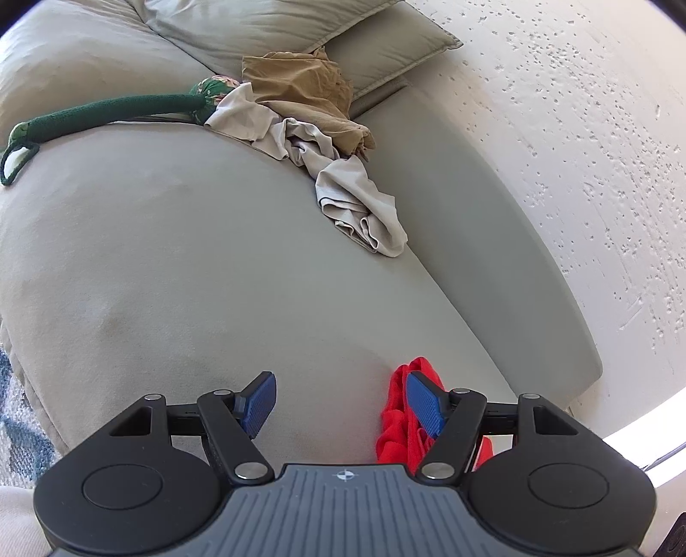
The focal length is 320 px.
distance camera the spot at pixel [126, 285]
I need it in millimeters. 145 mm
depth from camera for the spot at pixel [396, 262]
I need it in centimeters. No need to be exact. 50 cm
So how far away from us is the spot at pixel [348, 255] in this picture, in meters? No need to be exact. 0.39 m
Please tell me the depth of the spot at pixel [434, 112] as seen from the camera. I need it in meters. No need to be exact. 0.61 m
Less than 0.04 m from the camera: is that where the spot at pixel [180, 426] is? no
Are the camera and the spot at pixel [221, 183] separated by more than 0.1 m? yes
